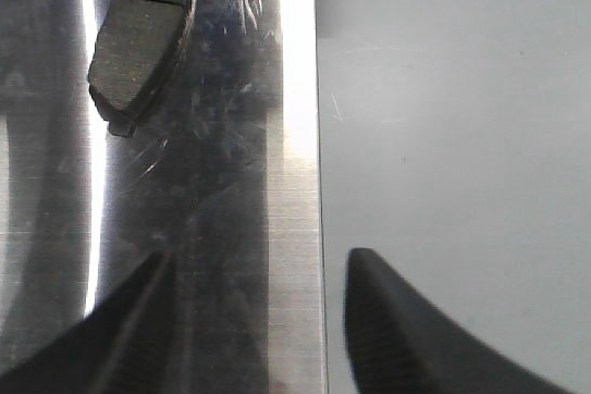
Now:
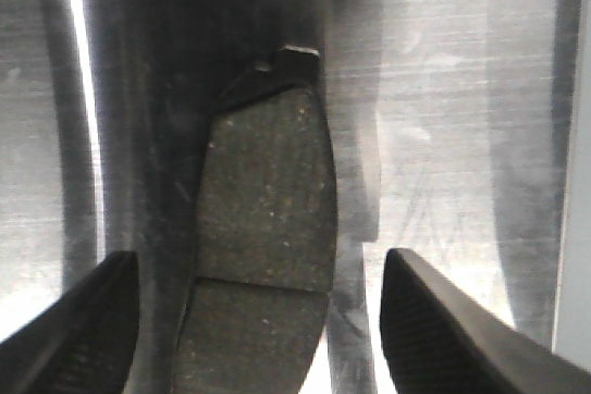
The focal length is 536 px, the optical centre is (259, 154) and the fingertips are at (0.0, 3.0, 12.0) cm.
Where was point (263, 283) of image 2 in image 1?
out of view
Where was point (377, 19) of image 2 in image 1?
out of view
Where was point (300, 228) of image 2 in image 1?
out of view
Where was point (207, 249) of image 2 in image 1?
out of view
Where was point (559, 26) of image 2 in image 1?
out of view
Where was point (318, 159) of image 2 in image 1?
out of view
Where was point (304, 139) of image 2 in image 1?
out of view
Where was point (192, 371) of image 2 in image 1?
[102, 44]
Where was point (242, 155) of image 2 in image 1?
out of view
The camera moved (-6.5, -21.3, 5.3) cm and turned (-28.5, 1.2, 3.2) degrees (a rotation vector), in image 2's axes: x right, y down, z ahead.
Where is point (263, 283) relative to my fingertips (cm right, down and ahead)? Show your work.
In image 1: out of view, so can't triangulate
Estimated depth ≈ 13.1 cm
Right of the camera = (x - centre x) × depth / focal length = (263 - 259) × 13.1 / 536 = 0.1 cm
Down from the camera = (y - centre y) × depth / focal length = (283 - 154) × 13.1 / 536 = 3.2 cm
Offset = (right, down, depth) - fingertips = (0.1, 3.2, 13.1) - (0.0, 3.0, 12.0) = (0.1, 0.2, 1.1) cm
Would closing now pinch that exact spot? maybe
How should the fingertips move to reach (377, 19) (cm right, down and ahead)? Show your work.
In image 1: out of view, so can't triangulate
Estimated depth ≈ 12.9 cm
Right of the camera = (x - centre x) × depth / focal length = (377 - 259) × 12.9 / 536 = 2.8 cm
Down from the camera = (y - centre y) × depth / focal length = (19 - 154) × 12.9 / 536 = -3.2 cm
Offset = (right, down, depth) - fingertips = (2.8, -3.2, 12.9) - (0.0, 3.0, 12.0) = (2.8, -6.2, 0.9) cm
Would closing now pinch that exact spot? no
